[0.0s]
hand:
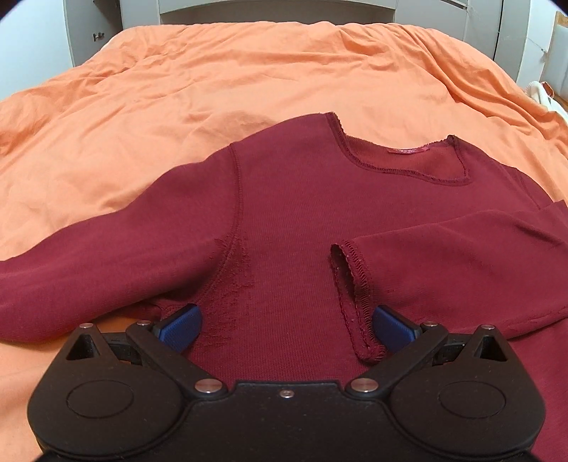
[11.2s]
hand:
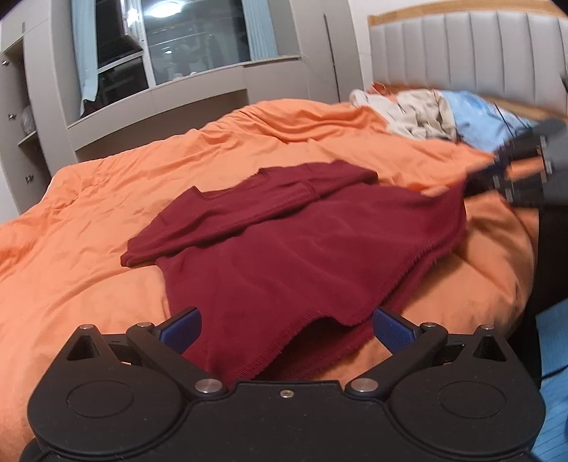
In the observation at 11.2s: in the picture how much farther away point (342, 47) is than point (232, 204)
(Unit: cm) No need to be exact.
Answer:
approximately 126 centimetres
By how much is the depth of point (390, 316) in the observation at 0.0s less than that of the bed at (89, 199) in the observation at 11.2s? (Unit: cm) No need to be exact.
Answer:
71 centimetres
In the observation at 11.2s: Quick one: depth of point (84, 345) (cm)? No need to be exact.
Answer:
approximately 7 centimetres
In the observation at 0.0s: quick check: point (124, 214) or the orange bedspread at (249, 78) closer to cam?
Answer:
point (124, 214)
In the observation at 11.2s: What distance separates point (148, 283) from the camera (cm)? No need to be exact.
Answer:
approximately 27 centimetres
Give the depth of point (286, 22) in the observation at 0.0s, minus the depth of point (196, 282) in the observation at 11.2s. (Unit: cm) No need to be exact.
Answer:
39 centimetres
